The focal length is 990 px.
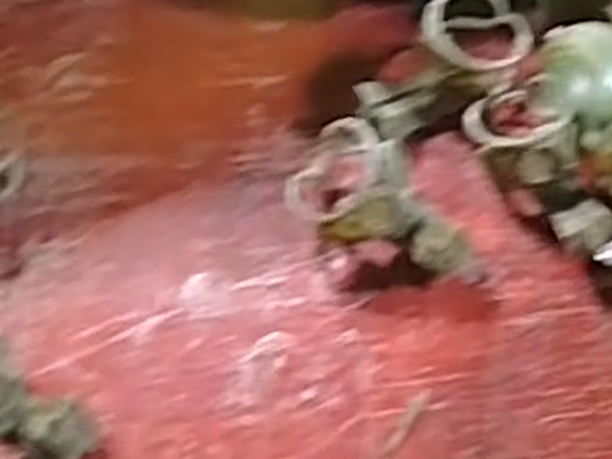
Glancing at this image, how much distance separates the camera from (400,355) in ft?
0.615

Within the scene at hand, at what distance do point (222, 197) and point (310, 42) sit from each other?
0.042 m

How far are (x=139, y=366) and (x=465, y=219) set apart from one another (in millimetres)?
70

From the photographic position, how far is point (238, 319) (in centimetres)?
19.5

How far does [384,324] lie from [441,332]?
0.036 feet

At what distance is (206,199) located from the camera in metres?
0.207

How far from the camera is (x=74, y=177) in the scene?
0.697 ft

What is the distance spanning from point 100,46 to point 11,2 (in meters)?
0.027

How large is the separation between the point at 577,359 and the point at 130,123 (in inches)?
4.18

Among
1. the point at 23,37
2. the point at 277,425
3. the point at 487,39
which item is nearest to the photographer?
the point at 277,425

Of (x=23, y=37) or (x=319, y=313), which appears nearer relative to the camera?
(x=319, y=313)

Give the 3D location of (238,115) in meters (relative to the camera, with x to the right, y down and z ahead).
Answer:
(-0.014, -0.025, 0.214)

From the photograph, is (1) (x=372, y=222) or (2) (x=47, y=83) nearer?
(1) (x=372, y=222)

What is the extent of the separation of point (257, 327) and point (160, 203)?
3.5 centimetres

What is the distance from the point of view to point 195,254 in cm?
20.2

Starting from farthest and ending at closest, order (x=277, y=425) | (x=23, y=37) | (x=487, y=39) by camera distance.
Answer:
(x=23, y=37)
(x=487, y=39)
(x=277, y=425)

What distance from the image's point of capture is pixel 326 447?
0.598ft

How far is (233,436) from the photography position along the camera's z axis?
185 mm

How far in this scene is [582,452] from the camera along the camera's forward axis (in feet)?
0.577

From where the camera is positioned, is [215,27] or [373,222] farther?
[215,27]

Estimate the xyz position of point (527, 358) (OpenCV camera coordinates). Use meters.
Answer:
(0.042, 0.024, 0.185)

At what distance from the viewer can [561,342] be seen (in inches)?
7.30

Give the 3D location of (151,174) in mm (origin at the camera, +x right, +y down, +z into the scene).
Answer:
(-32, -12, 211)
